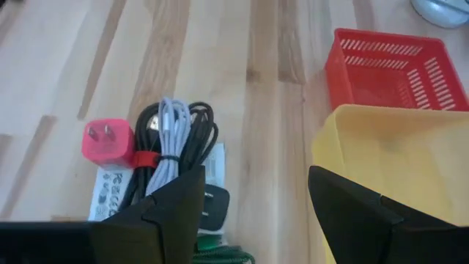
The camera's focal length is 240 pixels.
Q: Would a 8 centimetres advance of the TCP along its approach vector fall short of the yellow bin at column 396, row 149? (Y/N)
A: Y.
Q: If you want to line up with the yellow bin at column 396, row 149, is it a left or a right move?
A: right
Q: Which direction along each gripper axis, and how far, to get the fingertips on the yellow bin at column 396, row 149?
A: 19.7 centimetres right, 7.0 centimetres down and 18.3 centimetres forward.
